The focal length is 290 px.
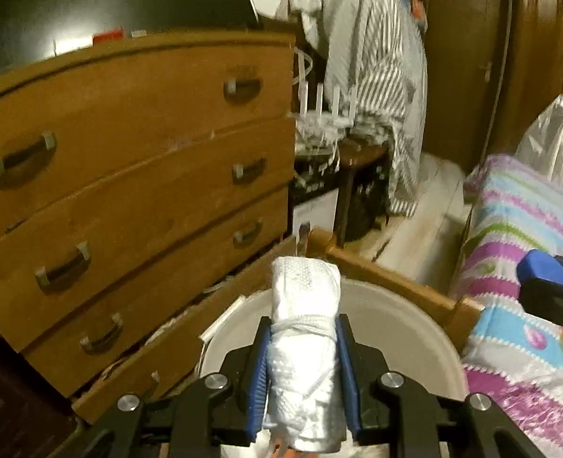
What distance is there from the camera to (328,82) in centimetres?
115.7

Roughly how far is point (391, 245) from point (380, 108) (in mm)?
608

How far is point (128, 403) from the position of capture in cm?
6.0

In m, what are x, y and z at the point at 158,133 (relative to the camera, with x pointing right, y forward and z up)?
(-0.210, 0.449, 0.165)

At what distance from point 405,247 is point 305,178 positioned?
2.064 feet

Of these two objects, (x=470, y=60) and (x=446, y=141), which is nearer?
(x=470, y=60)

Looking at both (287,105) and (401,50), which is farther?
(401,50)

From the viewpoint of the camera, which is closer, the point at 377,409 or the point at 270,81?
the point at 377,409

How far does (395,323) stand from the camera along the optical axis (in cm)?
29.4

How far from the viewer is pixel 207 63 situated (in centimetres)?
46.3

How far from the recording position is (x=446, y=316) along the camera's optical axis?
11.69 inches

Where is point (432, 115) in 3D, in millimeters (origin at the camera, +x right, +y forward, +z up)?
(1283, 2173, 1026)

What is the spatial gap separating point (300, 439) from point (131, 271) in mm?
514

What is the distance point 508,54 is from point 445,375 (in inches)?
94.07

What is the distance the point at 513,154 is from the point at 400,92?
3.691 ft

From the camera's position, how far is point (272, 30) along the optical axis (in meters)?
0.963

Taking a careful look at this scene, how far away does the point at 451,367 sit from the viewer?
22.2cm

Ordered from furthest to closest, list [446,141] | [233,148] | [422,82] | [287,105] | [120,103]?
[446,141]
[422,82]
[287,105]
[233,148]
[120,103]

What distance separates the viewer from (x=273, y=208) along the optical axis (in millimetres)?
813

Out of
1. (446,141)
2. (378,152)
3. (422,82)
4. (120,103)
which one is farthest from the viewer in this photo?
(446,141)

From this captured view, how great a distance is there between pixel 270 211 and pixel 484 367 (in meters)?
0.653

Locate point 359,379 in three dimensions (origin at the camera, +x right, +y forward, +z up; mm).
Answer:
(22, 73, -42)

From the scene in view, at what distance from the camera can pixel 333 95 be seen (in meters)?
1.109
